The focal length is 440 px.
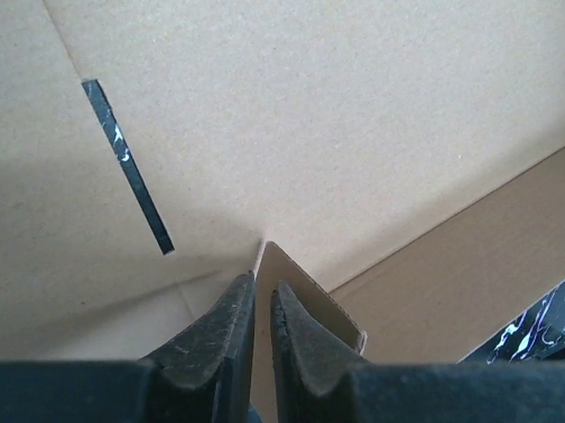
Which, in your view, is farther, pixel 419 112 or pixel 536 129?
pixel 536 129

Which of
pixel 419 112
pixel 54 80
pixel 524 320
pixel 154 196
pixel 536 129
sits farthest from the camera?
pixel 524 320

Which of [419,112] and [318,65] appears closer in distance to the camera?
[318,65]

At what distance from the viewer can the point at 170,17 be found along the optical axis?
0.387 feet

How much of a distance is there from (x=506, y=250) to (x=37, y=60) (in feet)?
0.632

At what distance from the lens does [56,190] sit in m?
0.119

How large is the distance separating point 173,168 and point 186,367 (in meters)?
0.074

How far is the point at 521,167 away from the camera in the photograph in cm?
23.9

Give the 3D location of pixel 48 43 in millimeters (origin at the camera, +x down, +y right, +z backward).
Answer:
(-41, -57, -105)

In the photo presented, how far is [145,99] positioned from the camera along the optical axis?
12.3 centimetres

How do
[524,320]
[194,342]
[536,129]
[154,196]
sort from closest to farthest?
[194,342] → [154,196] → [536,129] → [524,320]

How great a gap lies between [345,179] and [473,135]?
0.242 ft

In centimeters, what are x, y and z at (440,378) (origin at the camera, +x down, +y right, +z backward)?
(1.3, 1.2, -3.3)

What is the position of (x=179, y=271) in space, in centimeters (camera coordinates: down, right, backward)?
(2.1, -3.6, -15.1)

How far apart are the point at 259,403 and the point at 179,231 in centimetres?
6.9

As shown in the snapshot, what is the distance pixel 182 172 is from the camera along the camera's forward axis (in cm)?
13.7

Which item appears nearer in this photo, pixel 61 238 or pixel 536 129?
pixel 61 238

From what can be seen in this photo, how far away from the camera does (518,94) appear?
0.691 feet

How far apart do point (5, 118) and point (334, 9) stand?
10.1 cm

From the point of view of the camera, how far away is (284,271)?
5.95 inches

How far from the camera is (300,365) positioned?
75 mm

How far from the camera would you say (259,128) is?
14.5 cm

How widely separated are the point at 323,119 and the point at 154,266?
7.8 centimetres
